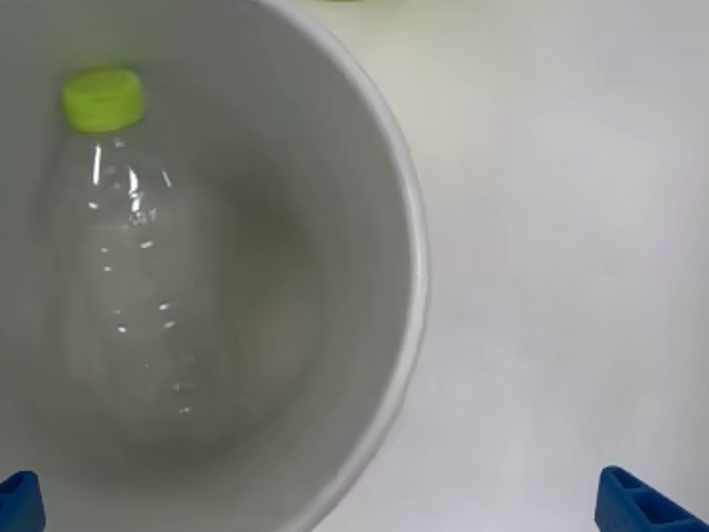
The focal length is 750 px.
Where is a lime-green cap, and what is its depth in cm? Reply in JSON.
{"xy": [100, 98], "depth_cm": 29.3}
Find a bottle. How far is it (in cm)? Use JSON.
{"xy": [138, 267], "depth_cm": 40.3}
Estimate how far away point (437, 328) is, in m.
0.453
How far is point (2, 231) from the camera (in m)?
0.336
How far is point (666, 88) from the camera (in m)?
0.483
